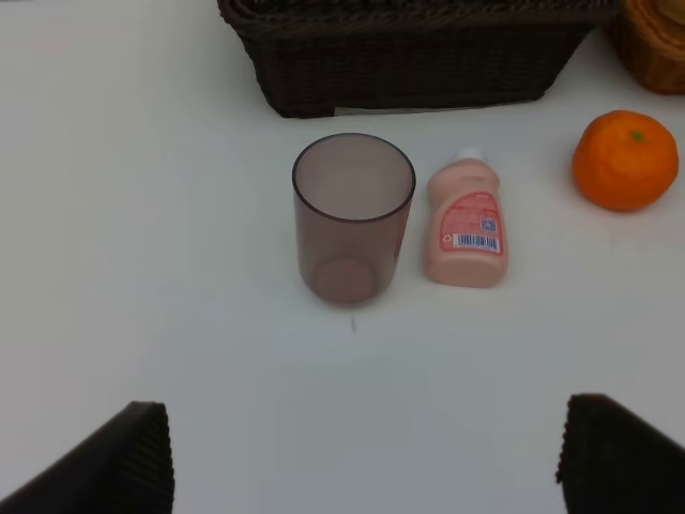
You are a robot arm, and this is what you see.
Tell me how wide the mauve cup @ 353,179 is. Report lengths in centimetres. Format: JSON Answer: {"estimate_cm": 6.1}
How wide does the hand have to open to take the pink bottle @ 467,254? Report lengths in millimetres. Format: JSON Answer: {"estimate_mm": 46}
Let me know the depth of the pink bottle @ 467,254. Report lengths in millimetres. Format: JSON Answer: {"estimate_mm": 414}
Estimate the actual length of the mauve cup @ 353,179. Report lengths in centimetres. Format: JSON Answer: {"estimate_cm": 10.9}
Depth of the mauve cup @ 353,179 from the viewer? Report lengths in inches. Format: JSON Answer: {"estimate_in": 14.8}
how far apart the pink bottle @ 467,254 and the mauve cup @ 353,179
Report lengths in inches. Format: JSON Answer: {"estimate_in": 3.7}
